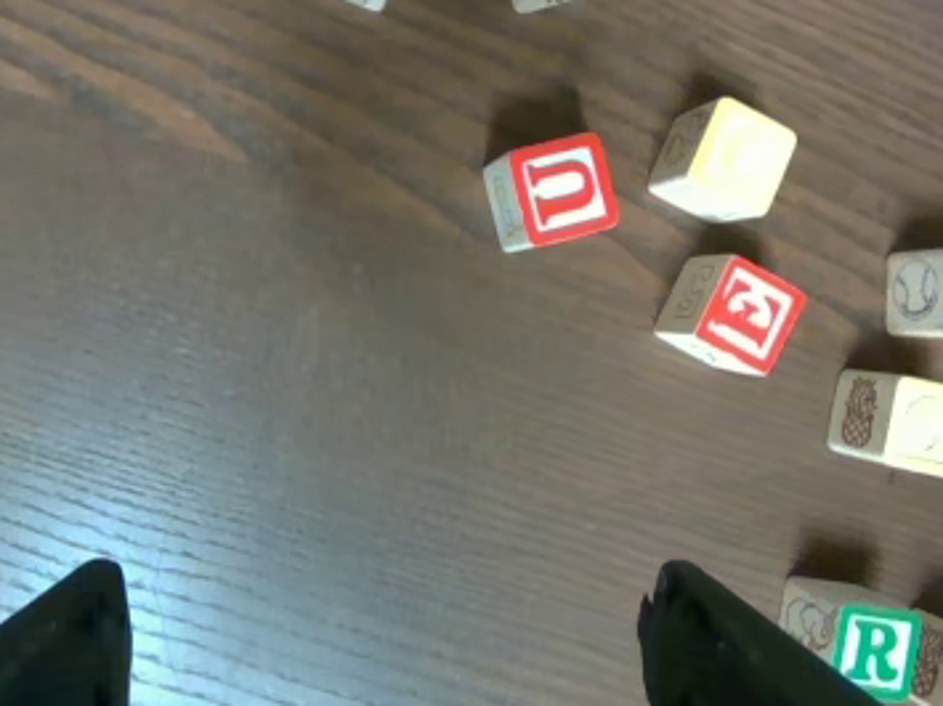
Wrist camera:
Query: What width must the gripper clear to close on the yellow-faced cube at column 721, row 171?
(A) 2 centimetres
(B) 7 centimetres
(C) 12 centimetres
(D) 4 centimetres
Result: D
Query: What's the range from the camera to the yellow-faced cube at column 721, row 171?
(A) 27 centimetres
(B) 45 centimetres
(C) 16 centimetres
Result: A
